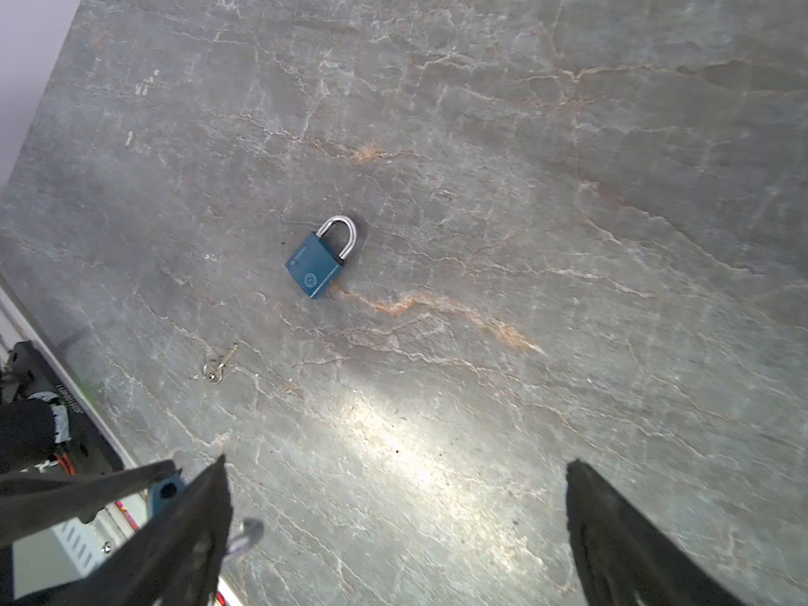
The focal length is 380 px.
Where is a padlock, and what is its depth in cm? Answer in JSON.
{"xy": [314, 264], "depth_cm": 29.0}
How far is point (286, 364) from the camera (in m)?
0.310
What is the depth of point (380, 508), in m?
0.276
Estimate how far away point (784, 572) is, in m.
0.198
